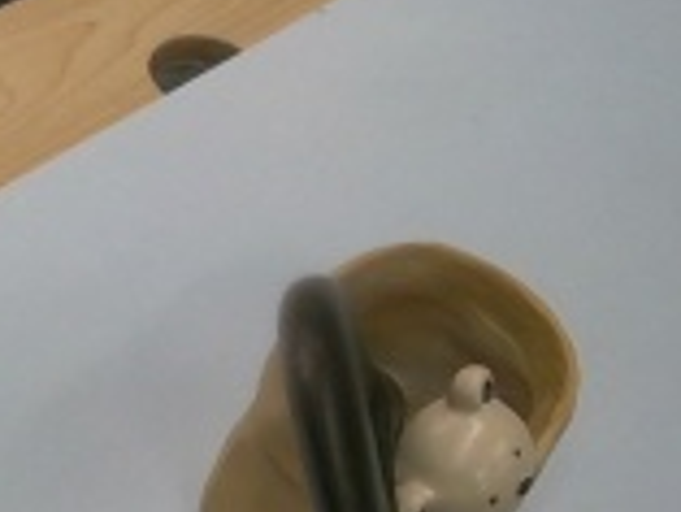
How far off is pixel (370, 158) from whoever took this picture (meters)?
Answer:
Roughly 0.377 m.
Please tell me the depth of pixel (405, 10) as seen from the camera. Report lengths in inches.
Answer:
17.5 in from the camera.
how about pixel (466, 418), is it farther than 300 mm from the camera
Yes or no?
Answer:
No
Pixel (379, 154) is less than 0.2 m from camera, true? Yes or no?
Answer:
No
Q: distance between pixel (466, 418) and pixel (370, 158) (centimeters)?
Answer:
Around 20.5 cm.
